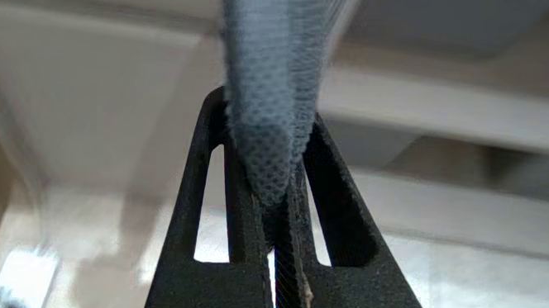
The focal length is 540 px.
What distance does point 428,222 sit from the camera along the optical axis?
110.2 centimetres

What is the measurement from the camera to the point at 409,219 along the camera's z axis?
1.099 meters

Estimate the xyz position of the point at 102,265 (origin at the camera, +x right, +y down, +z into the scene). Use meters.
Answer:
(-0.327, 0.211, 0.992)

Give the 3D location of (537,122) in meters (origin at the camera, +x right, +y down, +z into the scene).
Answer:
(0.337, -0.042, 0.728)

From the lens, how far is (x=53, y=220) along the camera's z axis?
1.005 meters

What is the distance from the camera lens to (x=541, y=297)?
1.116 m

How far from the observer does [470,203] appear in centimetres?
113.2

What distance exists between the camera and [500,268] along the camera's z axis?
1125 millimetres

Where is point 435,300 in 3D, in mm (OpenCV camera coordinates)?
(302, 278, 1070)

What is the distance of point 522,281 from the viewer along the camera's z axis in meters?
1.122

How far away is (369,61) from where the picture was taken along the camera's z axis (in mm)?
723

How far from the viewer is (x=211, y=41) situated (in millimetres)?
530
